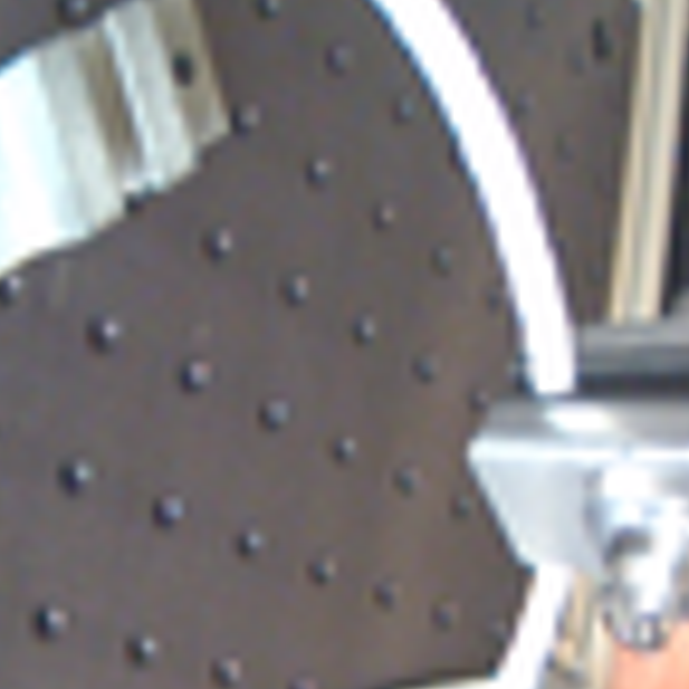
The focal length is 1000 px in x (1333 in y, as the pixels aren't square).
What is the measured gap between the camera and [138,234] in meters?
0.223

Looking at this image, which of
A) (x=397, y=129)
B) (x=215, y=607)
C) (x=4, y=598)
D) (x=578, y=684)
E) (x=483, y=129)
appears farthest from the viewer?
(x=578, y=684)

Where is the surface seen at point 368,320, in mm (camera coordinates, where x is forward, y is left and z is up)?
(270, -6, 5)

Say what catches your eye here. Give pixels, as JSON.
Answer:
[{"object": "cable", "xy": [483, 167]}]

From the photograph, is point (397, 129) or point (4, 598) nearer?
point (4, 598)

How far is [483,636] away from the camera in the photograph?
300 millimetres

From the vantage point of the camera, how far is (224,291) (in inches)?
9.39

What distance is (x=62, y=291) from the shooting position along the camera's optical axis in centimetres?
21.0

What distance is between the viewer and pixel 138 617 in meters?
0.221

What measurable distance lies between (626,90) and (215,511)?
0.676 ft

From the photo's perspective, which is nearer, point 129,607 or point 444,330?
point 129,607

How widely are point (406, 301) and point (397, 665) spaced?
77 mm

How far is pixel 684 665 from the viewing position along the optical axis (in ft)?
1.223

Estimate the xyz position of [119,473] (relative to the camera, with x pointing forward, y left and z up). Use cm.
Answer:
(21.9, 5.0, -2.1)

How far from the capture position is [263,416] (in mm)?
247

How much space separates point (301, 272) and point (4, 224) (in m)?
0.081

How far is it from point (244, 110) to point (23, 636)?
108mm

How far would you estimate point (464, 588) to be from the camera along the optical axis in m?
0.294
